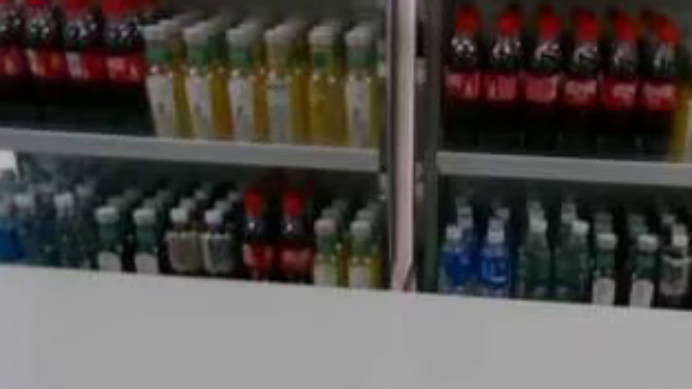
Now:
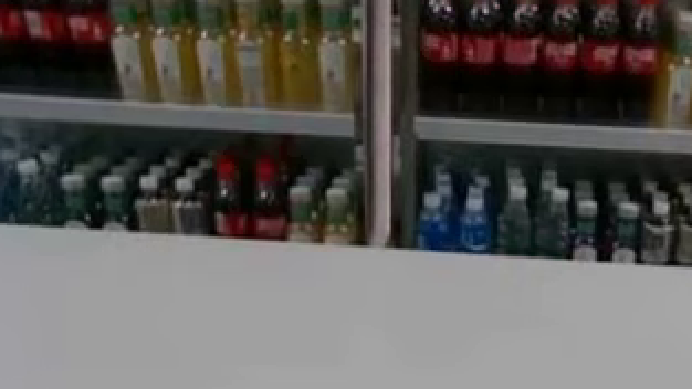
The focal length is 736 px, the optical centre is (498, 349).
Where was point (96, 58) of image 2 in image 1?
[131, 97]
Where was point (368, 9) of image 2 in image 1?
[392, 46]
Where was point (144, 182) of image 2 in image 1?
[175, 214]
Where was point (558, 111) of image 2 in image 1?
[578, 147]
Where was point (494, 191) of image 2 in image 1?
[514, 223]
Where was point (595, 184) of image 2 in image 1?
[615, 217]
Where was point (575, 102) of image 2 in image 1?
[595, 138]
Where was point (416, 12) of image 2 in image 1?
[440, 51]
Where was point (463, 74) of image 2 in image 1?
[484, 110]
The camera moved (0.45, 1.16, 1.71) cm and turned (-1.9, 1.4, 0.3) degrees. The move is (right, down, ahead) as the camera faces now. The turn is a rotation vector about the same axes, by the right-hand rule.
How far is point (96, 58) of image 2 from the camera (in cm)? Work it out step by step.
In image 1: (131, 97)
Lens distortion: small
With the camera's turn undone = (131, 97) rotated by (1.9, -1.4, -0.3) degrees = (102, 68)
Disparity in y = 68 - 58 = 10 px
Pixels from centre = 68 - 349 = -281 px
Depth = (focal length * move down - pixels from centre * move ahead) / disparity = (736 * 1.16 - (-281) * 1.71) / 10 = (853.76 - (-480.51)) / 10 = 1334.27 / 10 = 133.4 cm
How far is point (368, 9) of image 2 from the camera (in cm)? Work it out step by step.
In image 1: (392, 46)
Lens distortion: small
With the camera's turn undone = (392, 46) rotated by (1.9, -1.4, -0.3) degrees = (370, 16)
Disparity in y = 16 - 9 = 7 px, too small to triangulate
Depth ~ 114.8 cm
